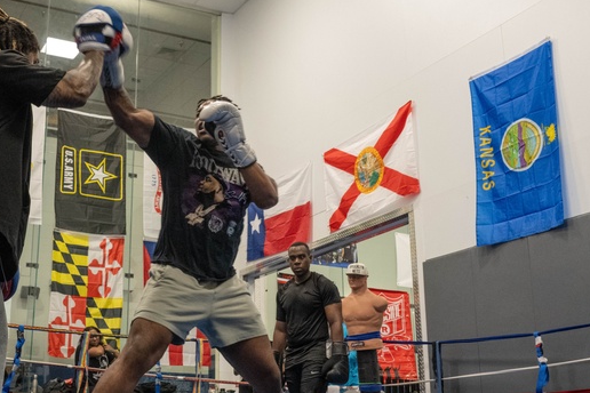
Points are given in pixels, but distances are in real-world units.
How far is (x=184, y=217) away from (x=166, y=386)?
14.4ft

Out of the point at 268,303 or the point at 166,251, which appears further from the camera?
the point at 268,303

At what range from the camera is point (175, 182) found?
8.67ft

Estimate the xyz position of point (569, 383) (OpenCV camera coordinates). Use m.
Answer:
(1.52, 1.04, 4.73)

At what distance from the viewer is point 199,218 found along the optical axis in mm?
2584

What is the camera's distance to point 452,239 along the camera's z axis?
19.1 feet

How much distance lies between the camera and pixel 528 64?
5.35m

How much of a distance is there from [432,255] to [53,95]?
14.3 ft

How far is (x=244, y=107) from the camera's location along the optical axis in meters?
8.87

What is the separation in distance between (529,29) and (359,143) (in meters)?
1.86

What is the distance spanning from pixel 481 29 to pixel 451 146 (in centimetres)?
85

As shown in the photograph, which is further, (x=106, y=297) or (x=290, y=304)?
(x=106, y=297)

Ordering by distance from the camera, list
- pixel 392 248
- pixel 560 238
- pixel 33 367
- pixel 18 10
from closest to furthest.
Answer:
pixel 560 238 → pixel 33 367 → pixel 18 10 → pixel 392 248

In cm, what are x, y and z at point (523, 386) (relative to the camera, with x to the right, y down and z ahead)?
(134, 114, 502)

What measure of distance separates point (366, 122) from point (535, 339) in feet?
8.81

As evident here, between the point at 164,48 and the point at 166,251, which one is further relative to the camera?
the point at 164,48

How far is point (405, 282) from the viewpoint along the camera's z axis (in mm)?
10719

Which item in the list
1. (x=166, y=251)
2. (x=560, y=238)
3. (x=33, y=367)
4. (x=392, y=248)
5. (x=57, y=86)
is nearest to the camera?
(x=57, y=86)

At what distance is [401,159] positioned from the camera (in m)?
6.35

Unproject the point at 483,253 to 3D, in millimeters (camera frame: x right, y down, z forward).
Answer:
(1225, 373, 5515)

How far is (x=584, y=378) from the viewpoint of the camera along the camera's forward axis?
465 cm

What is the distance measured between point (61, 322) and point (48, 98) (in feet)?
18.3

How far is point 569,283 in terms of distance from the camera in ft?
15.9
